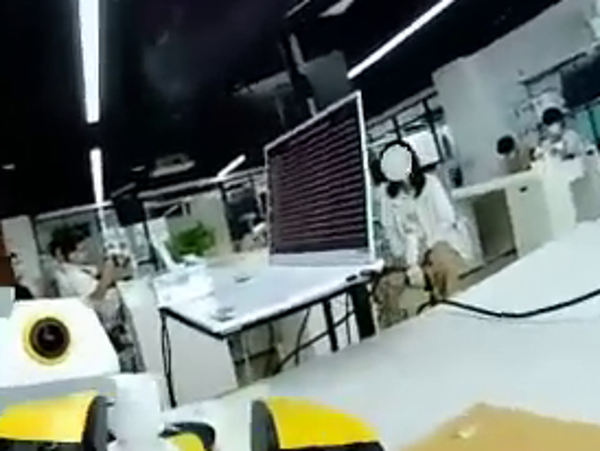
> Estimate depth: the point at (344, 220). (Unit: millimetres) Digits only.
717
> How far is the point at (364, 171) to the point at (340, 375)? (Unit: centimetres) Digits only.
28.7
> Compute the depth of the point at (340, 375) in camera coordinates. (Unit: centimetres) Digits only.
60.3
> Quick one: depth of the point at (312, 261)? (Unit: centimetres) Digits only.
80.3
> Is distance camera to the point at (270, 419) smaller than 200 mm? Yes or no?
Yes.
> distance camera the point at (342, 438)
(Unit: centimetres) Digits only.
8.9
